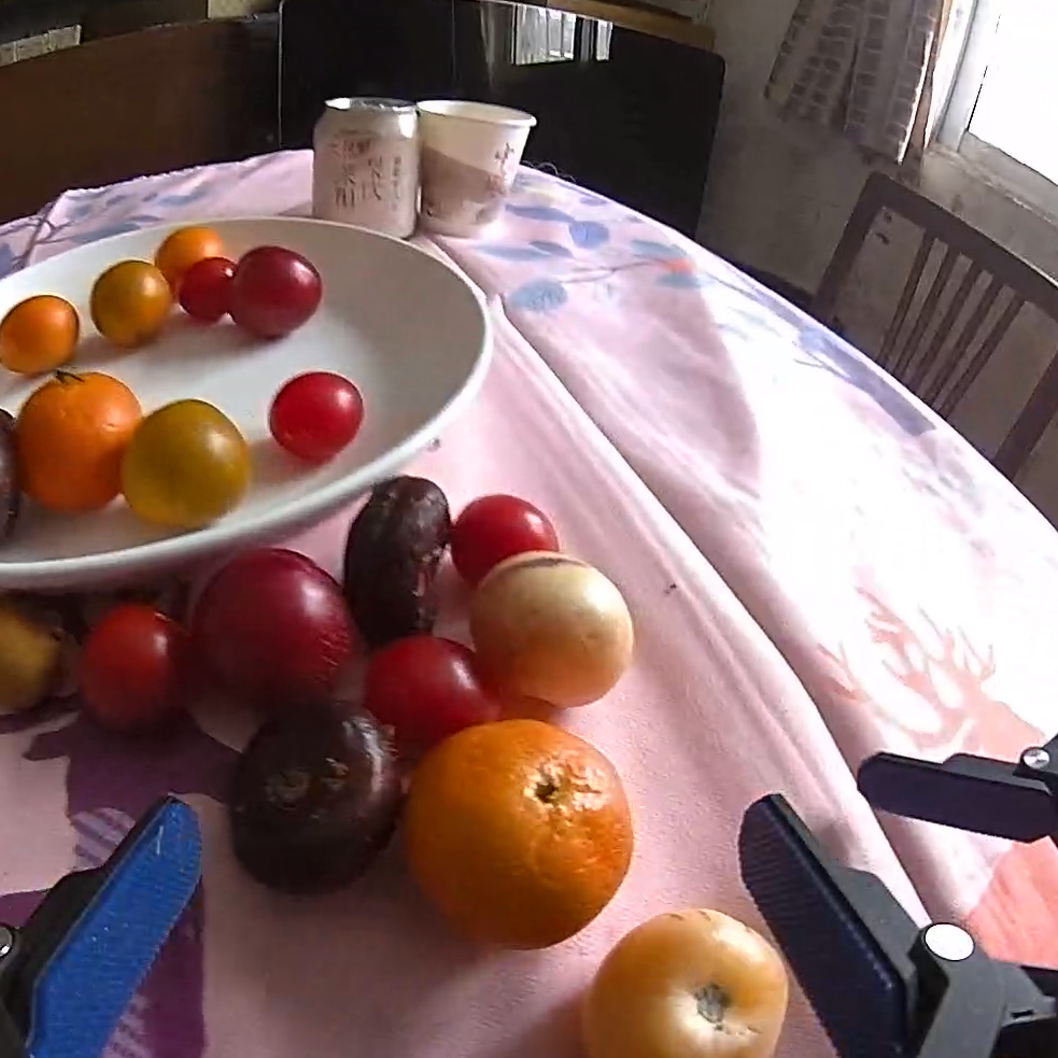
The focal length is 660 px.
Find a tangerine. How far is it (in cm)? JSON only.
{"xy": [74, 427], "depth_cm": 15.9}
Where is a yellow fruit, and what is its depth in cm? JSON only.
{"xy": [187, 456], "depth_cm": 15.9}
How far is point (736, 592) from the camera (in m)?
0.20
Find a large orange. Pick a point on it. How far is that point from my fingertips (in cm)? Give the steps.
Where the fingertips would meet: pixel (467, 792), depth ~ 13.1 cm
Large orange: pixel (517, 826), depth ~ 11.1 cm
Ahead = object depth - fingertip depth = 11.1 - 13.1 = -2.0 cm
Right of the fingertips ~ 0.9 cm
Down from the fingertips ~ 0.1 cm
Distance = sqrt(ahead**2 + right**2 + down**2) = sqrt((-2.0)**2 + 0.9**2 + 0.1**2) = 2.2 cm
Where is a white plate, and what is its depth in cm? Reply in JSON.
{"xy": [403, 325], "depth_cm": 25.6}
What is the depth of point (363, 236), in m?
0.28
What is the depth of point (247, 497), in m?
0.20
